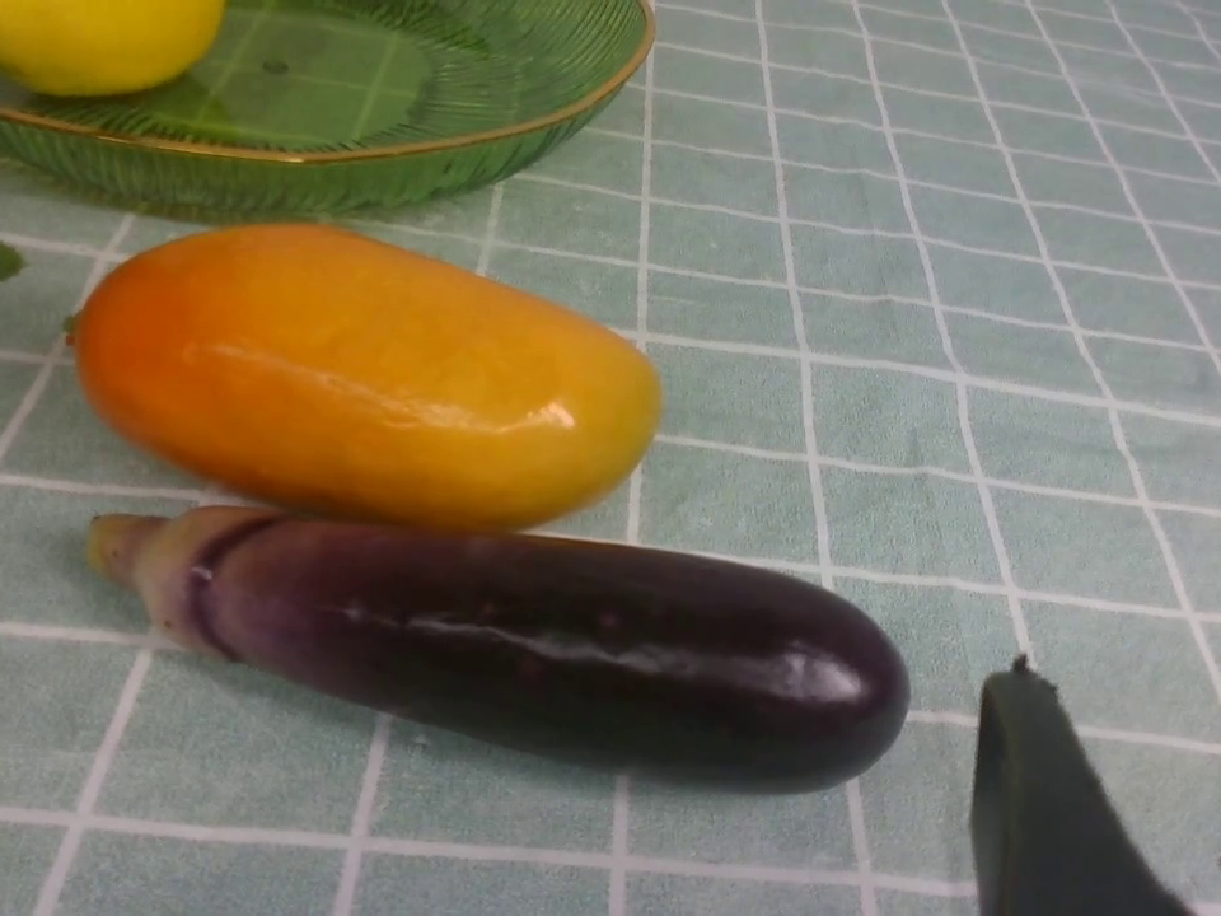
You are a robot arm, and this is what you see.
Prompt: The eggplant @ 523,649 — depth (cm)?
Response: 19.8 cm.

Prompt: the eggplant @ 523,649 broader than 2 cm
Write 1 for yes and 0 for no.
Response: 1

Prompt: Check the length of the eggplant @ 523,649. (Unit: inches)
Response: 5.3 in.

